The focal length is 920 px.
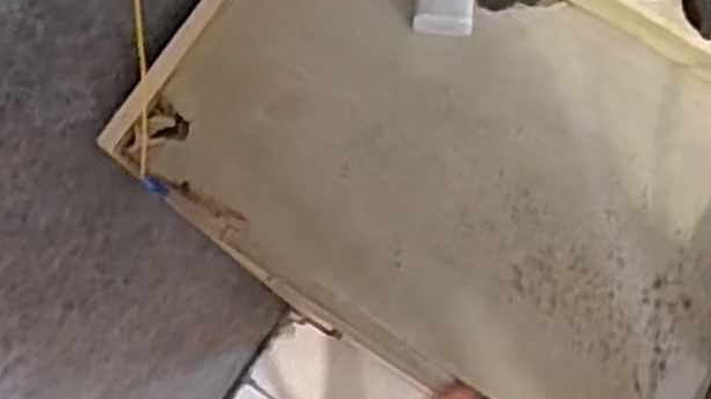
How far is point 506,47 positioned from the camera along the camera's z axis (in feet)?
1.87

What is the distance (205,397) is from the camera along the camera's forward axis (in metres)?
1.27

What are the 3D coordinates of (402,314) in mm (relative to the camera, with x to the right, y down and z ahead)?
(28, 68, 544)

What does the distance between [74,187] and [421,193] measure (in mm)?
228

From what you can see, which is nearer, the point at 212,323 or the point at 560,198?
the point at 560,198

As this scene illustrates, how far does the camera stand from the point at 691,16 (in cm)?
52.4

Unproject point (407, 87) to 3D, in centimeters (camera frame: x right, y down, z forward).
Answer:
(3.2, -6.9, 57.1)

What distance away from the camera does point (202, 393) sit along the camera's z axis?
1251mm

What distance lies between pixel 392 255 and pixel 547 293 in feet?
0.31

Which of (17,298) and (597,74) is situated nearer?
(597,74)

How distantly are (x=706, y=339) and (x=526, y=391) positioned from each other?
0.356 feet

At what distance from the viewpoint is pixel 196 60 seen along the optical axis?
58.5 centimetres

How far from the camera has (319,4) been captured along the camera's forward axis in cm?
58.7

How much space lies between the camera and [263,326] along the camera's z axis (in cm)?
140.0

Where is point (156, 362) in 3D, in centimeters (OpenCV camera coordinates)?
(-20.9, 17.2, 98.3)

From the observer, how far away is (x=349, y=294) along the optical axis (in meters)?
0.55

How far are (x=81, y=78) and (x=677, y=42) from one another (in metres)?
0.35

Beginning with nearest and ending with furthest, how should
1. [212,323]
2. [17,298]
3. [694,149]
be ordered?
[694,149]
[17,298]
[212,323]

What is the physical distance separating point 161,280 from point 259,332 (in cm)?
55.4

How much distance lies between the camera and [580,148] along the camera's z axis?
55.5cm

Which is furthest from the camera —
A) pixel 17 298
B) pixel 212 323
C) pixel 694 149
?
pixel 212 323

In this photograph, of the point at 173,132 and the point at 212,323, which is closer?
the point at 173,132

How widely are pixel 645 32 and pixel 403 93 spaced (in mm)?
149
